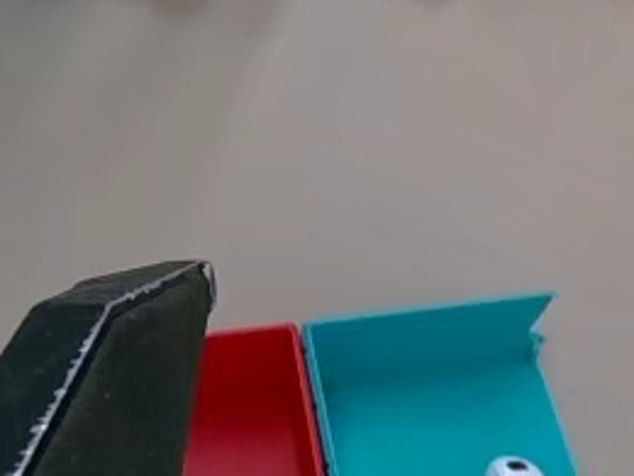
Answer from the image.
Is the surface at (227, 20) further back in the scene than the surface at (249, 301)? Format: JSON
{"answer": true}
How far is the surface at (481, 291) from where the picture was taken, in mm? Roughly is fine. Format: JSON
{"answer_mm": 298}
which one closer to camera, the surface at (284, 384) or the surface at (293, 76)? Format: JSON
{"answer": "surface at (284, 384)"}
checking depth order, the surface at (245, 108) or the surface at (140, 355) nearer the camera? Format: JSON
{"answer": "surface at (140, 355)"}
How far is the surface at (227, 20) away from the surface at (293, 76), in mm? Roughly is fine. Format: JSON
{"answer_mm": 38}
